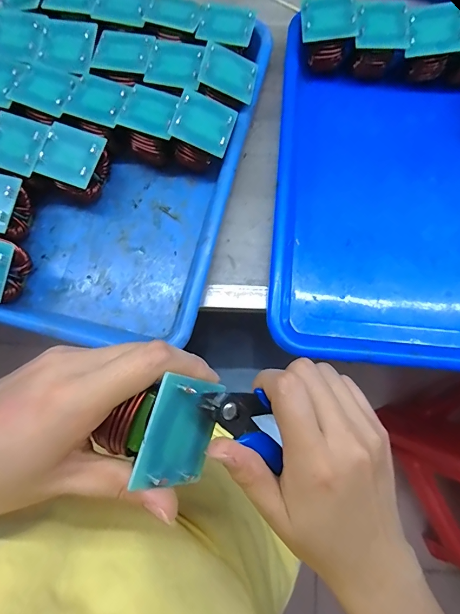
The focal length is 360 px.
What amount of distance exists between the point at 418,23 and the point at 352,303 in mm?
251

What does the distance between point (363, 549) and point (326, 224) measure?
0.24 meters

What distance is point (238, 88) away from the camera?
298mm

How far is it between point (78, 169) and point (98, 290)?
98 mm

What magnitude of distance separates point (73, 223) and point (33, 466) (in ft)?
0.78

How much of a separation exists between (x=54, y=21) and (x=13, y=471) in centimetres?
36.2

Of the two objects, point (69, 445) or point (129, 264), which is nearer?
point (69, 445)

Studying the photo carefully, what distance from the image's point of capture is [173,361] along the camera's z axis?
14.9 cm

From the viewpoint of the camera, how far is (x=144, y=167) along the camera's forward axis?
331 millimetres

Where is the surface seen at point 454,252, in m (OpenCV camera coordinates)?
(0.198, -0.049, 0.309)

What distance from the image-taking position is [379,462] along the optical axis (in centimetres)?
17.5

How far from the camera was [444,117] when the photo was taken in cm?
33.4

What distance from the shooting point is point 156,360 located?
0.473 feet

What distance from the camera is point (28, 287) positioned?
30.8cm

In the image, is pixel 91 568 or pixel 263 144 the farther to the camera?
pixel 263 144

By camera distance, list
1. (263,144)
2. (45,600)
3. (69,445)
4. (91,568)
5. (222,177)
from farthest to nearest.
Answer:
(263,144) → (222,177) → (91,568) → (45,600) → (69,445)

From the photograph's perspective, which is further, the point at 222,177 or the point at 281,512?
the point at 222,177

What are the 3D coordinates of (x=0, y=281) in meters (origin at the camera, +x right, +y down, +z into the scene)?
(-0.170, -0.019, 0.265)

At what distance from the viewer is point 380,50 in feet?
1.02

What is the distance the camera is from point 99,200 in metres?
0.33

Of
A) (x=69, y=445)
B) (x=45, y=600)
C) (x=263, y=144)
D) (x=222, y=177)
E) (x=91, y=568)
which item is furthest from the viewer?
(x=263, y=144)

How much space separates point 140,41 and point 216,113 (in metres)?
0.10

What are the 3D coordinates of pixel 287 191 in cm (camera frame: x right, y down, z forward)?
(5.0, -10.0, 30.5)
